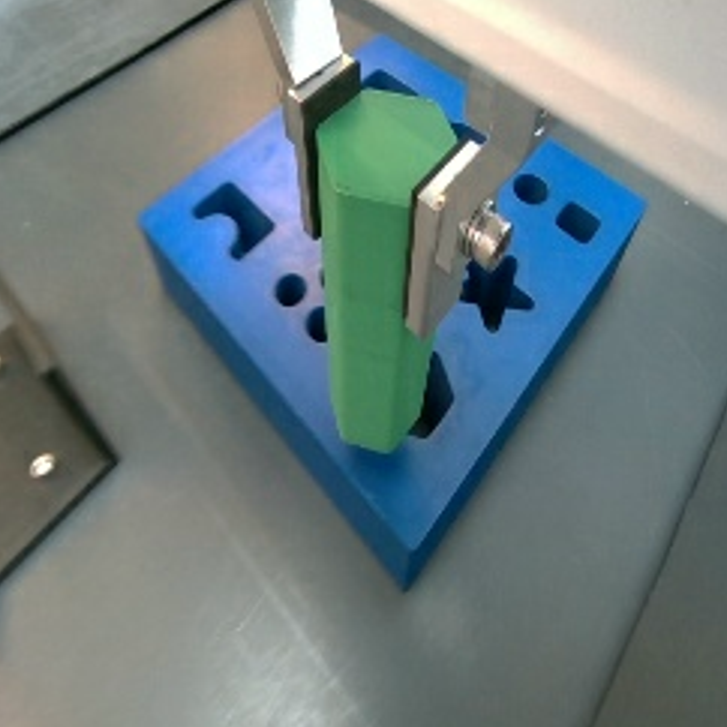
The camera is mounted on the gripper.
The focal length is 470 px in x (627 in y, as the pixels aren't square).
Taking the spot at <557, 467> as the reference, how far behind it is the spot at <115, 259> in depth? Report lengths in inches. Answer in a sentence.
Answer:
The camera's distance to the spot at <115, 259> is greater than its distance to the spot at <557, 467> by 2.8 inches.
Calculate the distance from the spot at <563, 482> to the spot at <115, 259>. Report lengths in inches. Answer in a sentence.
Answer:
The spot at <115, 259> lies at a distance from the spot at <563, 482> of about 12.9 inches.
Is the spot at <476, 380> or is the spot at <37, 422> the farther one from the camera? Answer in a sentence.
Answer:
Of the spot at <476, 380> and the spot at <37, 422>, the one farther from the camera is the spot at <37, 422>.
